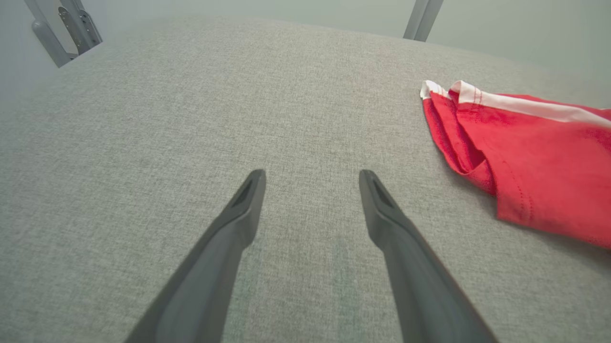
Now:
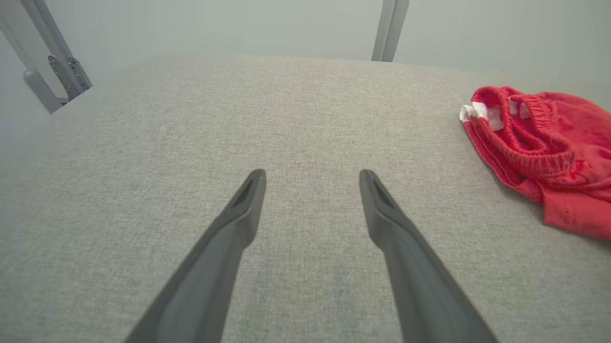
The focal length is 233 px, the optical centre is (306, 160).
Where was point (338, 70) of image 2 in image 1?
[376, 46]
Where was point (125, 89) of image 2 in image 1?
[137, 47]
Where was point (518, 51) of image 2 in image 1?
[563, 46]
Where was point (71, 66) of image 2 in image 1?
[82, 20]
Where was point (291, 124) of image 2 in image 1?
[325, 104]
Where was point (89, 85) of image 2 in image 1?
[99, 41]
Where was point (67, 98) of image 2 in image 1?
[76, 53]
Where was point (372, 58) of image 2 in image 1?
[404, 35]
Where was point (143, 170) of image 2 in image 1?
[155, 144]
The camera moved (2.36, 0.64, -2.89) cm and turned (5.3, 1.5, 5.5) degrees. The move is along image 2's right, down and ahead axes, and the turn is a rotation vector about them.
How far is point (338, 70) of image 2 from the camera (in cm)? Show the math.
Match in image 1: (376, 46)
Lens distortion: small
With the camera's turn undone = (376, 46) rotated by (-5.3, -1.5, -5.5) degrees = (357, 67)
Disparity in x = 357 - 338 = 19 px
Pixels from centre = 357 - 306 = 51 px
Depth = (focal length * move right - pixels from centre * move ahead) / disparity = (233 * 2.36 - 51 * (-2.89)) / 19 = (549.88 - (-147.39)) / 19 = 697.27 / 19 = 36.7 cm
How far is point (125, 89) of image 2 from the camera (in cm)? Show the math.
Match in image 1: (137, 47)
Lens distortion: too large to triangulate
Estimated depth ~ 30.9 cm
